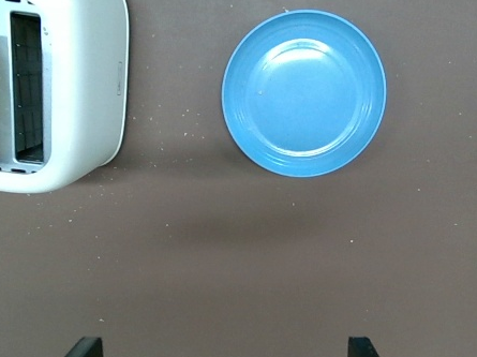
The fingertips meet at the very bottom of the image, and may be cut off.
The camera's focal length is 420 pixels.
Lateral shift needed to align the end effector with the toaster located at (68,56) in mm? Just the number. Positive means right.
-149

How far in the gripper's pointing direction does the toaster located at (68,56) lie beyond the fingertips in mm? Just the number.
204

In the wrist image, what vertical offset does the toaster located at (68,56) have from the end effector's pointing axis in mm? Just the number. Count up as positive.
159

